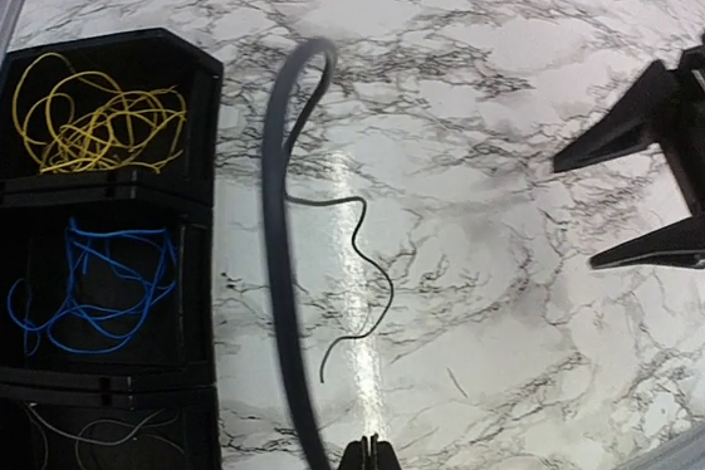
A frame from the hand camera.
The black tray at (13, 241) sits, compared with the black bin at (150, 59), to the left in the photo.
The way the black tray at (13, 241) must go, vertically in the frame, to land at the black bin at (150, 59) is up.
